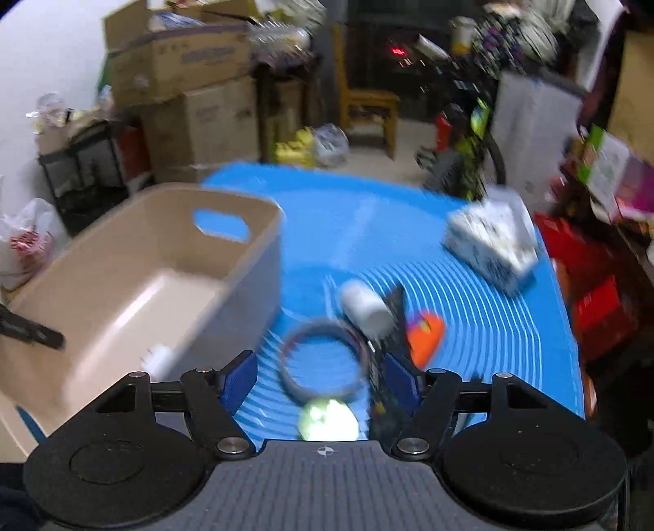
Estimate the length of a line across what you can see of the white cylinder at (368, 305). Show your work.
Real size ≈ 3.8 cm
Opposite edges: (351, 323), (379, 295)
Size in the image = sqrt((379 - 351)^2 + (323 - 295)^2) = 40 px
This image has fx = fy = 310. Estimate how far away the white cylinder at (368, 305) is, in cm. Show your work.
Depth = focal length * real size / size in the image = 310 * 3.8 / 40 = 29.4 cm
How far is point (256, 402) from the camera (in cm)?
26.7
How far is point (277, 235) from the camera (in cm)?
26.1
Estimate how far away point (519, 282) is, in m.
0.352
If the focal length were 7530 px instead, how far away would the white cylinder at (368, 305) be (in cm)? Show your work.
Depth = focal length * real size / size in the image = 7530 * 3.8 / 40 = 715.4 cm
